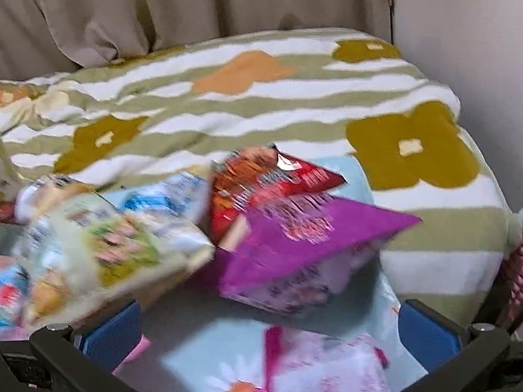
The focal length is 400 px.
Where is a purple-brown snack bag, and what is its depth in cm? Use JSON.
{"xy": [298, 252], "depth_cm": 25.4}
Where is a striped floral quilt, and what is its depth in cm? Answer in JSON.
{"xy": [325, 92], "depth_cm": 93.0}
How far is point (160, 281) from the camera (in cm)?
26.8
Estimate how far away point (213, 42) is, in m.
1.29
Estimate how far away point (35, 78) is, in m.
1.33
